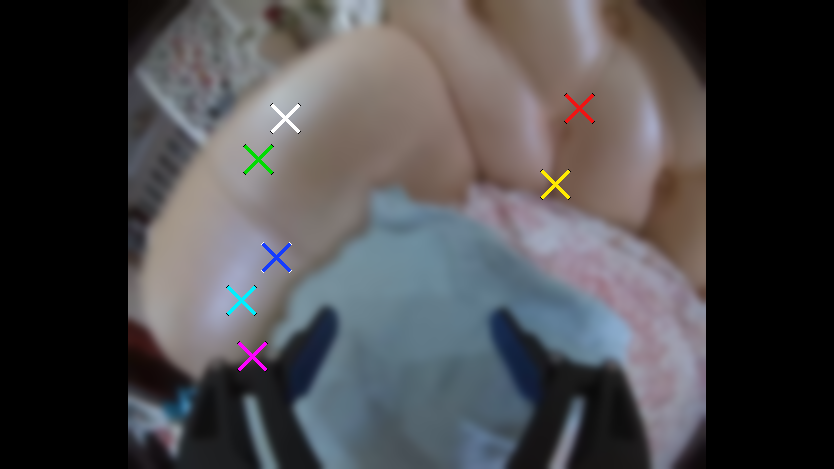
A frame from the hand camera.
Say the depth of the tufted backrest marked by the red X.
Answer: About 5.2 inches.
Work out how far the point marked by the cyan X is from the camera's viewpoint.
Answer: About 7.1 inches.
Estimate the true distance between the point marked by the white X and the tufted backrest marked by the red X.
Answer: About 11.2 inches.
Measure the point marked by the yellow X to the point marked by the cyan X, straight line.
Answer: About 15.0 inches.
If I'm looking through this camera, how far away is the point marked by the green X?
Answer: About 6.4 inches.
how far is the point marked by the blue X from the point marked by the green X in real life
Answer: About 3.9 inches.
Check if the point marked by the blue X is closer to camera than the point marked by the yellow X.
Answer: Yep.
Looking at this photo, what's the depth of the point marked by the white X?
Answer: About 6.4 inches.
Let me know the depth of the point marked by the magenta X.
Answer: About 8.1 inches.
